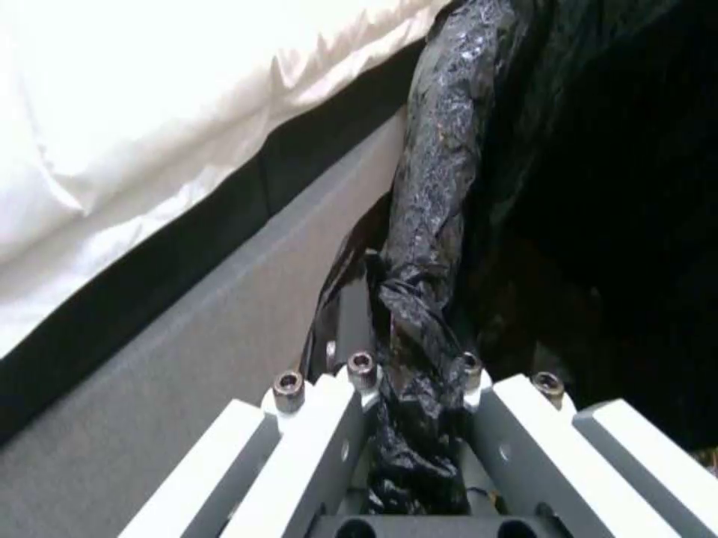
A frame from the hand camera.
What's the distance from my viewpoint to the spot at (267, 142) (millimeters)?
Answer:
Approximately 491 millimeters.
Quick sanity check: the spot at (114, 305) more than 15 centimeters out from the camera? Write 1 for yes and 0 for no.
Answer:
1
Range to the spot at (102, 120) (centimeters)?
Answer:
Close to 26.0 centimeters.
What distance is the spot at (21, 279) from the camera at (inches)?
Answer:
Looks like 9.3 inches.
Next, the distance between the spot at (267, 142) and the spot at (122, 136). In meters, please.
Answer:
I get 0.229 meters.
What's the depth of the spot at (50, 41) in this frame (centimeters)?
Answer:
Around 22.6 centimeters.
